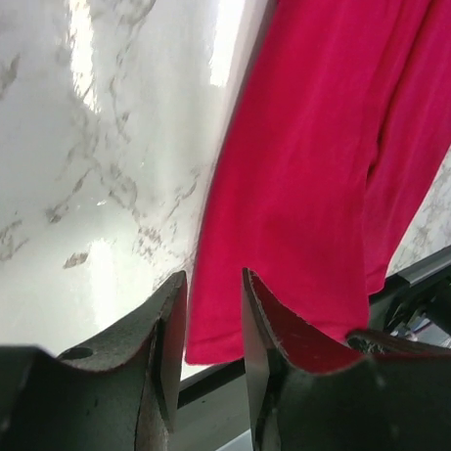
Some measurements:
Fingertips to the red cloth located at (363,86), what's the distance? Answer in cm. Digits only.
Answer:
13.6
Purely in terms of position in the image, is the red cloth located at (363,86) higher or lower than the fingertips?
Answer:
higher
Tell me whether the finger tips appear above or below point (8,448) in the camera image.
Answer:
above
